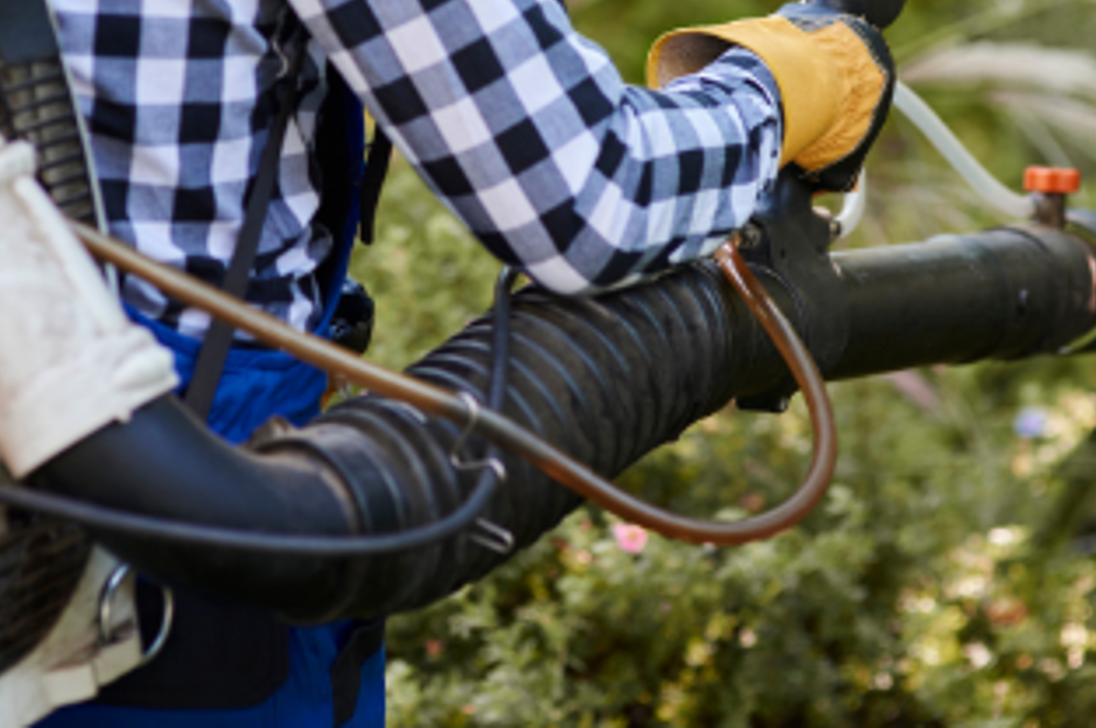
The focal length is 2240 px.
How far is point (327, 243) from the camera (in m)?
1.313
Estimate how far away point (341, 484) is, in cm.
113.2
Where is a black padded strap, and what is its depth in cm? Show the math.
Position in the image: (250, 232)
Endpoints: (197, 414), (302, 33)
Size in the image = √((302 − 197)² + (414 − 33)²) = 395 px
True size ≈ 21.1 cm
Distance = focal length × true size / size in the image = 2240 × 21.1 / 395 = 119.7 cm
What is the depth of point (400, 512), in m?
1.144
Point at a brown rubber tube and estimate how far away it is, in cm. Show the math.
Position in the image: (509, 428)
Endpoints: (82, 239), (831, 470)
Size in the image = √((831 − 82)² + (470 − 239)²) = 784 px
True size ≈ 40.0 cm
Distance = focal length × true size / size in the image = 2240 × 40.0 / 784 = 114.3 cm
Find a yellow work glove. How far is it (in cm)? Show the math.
Position in the image: (810, 64)
Endpoints: (653, 50), (891, 71)
Size in the image = √((891 − 653)² + (71 − 50)²) = 239 px
True size ≈ 15.1 cm
Distance = focal length × true size / size in the image = 2240 × 15.1 / 239 = 141.5 cm
